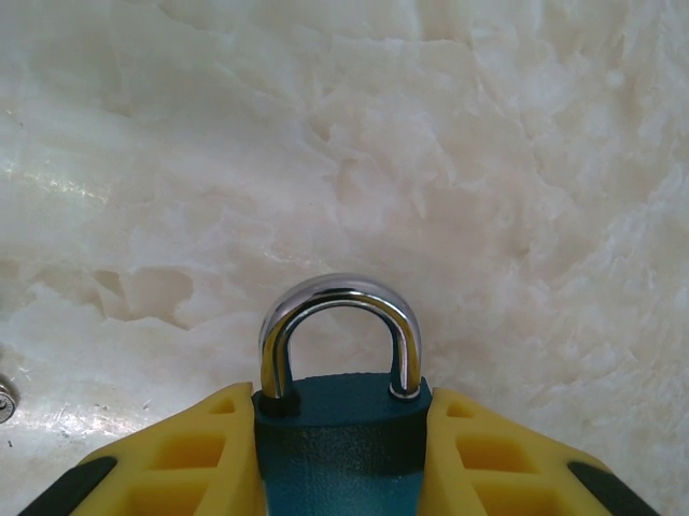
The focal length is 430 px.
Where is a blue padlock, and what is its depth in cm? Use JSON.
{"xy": [340, 438], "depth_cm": 8.1}
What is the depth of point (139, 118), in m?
0.171
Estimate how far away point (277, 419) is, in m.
0.080
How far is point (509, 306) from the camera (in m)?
0.275
